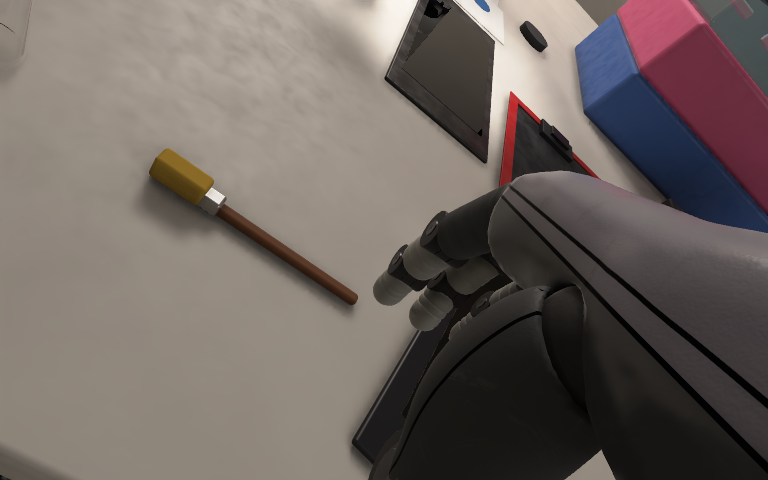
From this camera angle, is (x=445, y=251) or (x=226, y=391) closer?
(x=445, y=251)

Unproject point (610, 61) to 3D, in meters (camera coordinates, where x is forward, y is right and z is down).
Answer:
(1.385, 0.679, -0.535)

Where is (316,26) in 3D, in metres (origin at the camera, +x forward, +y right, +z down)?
(0.659, -0.096, -0.305)

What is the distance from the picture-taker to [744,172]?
132.1 cm

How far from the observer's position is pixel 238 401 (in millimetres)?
334

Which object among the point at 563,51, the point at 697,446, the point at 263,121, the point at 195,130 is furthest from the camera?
the point at 563,51

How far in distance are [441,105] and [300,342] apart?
1.686 ft

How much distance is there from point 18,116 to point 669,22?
1462mm

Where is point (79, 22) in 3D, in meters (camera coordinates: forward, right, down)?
(0.411, -0.271, -0.194)

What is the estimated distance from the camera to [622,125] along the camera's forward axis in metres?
1.320

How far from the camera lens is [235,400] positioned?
0.333 metres

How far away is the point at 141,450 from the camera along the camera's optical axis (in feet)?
0.930

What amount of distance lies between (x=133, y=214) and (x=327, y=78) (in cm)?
34.2

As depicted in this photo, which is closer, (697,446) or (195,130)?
(697,446)

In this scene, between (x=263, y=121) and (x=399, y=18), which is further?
(x=399, y=18)

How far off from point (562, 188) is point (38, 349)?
1.024 feet

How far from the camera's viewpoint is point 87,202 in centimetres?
33.8

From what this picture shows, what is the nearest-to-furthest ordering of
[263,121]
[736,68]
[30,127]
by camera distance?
[30,127] < [263,121] < [736,68]

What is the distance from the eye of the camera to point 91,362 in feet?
0.952

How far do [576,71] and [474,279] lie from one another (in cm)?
161.3

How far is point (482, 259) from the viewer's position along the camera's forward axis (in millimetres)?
180

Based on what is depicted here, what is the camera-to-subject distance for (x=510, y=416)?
73 mm

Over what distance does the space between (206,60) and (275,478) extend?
408 mm
